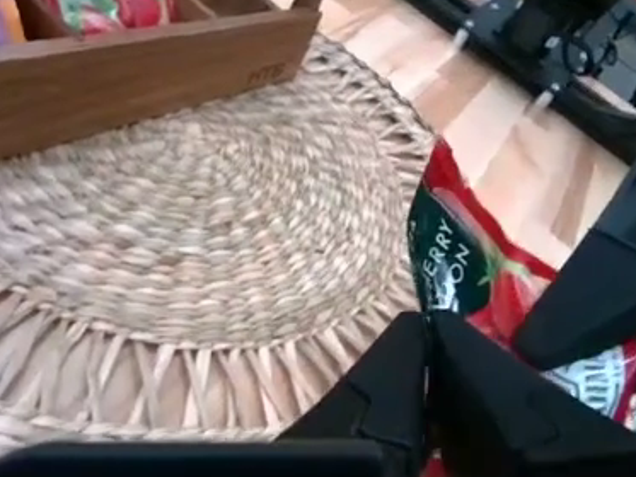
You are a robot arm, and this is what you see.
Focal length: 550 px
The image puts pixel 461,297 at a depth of 12.1 centimeters.
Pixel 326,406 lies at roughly 6.8 centimeters from the camera.
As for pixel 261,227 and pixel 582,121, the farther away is pixel 582,121.
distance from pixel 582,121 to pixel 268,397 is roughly 47.0 centimeters
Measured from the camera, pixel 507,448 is 5.8 centimeters away.
